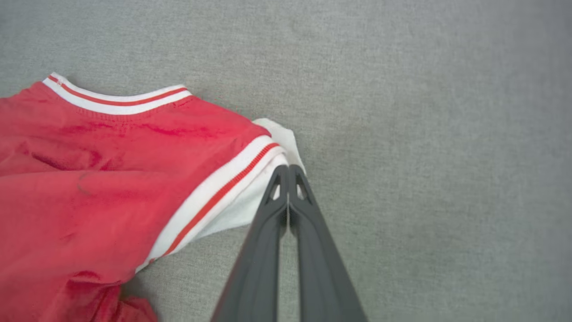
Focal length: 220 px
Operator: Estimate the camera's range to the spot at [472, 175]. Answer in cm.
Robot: Close to 16.0 cm.
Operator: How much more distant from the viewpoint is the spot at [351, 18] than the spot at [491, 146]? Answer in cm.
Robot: Close to 2.8 cm.
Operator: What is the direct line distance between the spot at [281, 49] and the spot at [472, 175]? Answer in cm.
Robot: Close to 18.2 cm.
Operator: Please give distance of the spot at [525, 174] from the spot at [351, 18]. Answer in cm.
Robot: Around 18.9 cm, point to point.
